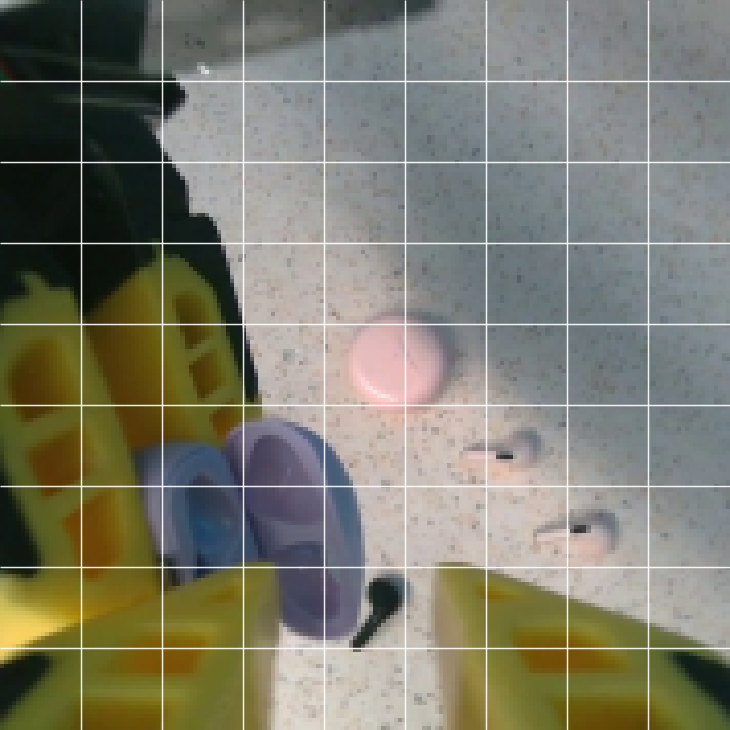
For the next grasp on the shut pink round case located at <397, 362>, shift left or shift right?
Right

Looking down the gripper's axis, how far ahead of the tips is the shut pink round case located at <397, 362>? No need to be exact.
18 cm

